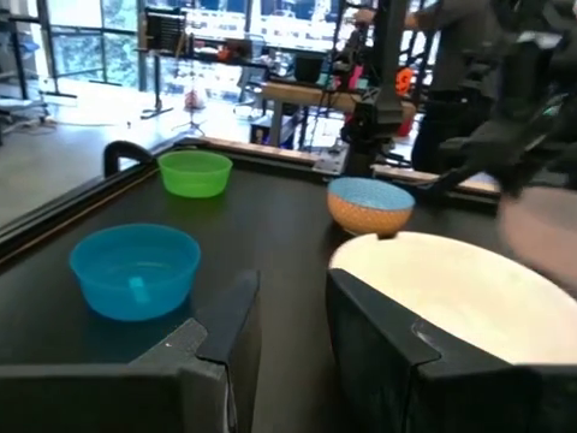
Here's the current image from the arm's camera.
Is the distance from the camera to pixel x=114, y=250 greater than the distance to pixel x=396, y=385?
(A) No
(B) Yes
(B)
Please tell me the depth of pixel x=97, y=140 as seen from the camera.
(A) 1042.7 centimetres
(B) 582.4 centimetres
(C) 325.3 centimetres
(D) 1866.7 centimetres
(C)
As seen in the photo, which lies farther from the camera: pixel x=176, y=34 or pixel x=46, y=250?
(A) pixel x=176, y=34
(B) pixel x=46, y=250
(A)
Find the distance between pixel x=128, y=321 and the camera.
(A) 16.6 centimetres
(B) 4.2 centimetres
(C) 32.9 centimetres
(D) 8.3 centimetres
(C)
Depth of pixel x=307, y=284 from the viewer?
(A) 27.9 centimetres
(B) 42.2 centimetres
(B)
